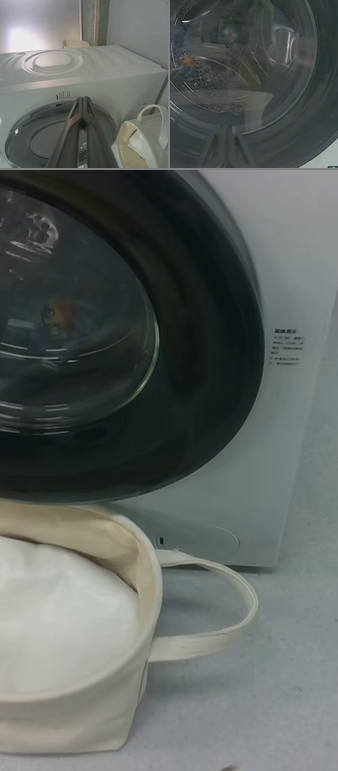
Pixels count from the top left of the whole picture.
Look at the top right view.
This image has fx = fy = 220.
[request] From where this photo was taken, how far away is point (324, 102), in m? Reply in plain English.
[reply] The camera sees point (324, 102) at a depth of 0.402 m.
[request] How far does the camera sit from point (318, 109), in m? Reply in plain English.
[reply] Relative to the camera, point (318, 109) sits at a depth of 0.407 m.
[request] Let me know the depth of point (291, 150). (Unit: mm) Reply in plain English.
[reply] Point (291, 150) appears at a camera distance of 410 mm.
